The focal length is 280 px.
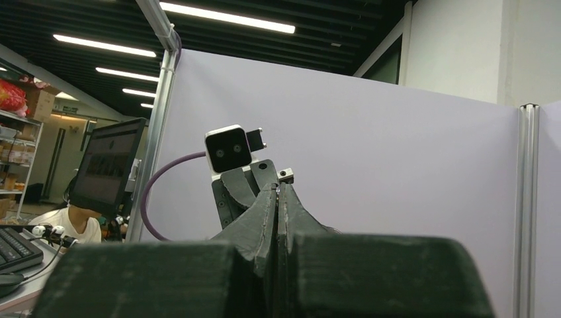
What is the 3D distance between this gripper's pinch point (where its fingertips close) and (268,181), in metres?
0.10

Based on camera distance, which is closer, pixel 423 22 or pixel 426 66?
pixel 426 66

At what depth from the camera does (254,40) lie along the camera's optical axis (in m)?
3.05

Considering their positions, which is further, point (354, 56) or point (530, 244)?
point (354, 56)

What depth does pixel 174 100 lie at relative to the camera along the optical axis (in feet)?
2.44

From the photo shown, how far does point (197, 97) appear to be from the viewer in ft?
2.47

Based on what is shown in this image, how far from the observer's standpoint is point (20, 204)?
403.3cm

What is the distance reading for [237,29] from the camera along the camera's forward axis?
9.585ft

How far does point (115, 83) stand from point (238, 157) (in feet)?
16.94

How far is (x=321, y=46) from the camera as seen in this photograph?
2976 millimetres

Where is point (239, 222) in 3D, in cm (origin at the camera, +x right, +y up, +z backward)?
(-1.2, -2.1, -9.3)

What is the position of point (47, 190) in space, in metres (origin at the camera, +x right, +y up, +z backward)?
(-3.780, -0.543, -4.611)

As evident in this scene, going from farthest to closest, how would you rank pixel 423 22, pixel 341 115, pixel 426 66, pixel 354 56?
pixel 354 56, pixel 423 22, pixel 426 66, pixel 341 115

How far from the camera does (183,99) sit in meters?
0.75

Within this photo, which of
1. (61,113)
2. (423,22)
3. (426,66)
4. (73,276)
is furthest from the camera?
(61,113)

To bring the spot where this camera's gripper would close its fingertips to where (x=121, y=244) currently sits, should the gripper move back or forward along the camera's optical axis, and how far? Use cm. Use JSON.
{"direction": "back", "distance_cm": 11.5}

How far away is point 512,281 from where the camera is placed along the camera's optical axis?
30.20 inches

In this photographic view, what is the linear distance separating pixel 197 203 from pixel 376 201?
47.0 centimetres

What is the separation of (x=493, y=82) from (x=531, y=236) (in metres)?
0.75

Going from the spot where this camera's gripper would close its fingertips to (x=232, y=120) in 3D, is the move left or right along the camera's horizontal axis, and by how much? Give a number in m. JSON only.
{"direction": "left", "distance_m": 0.113}

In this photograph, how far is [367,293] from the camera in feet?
0.10

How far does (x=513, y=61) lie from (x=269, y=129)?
46.21 inches

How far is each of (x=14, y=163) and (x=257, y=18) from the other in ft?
12.88

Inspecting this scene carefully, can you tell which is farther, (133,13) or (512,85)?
(133,13)

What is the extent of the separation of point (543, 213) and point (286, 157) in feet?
2.30

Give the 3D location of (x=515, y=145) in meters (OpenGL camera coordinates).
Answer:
(0.697, 0.035, -0.822)

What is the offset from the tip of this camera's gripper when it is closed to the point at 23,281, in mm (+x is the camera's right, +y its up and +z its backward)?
(-386, -173, -285)
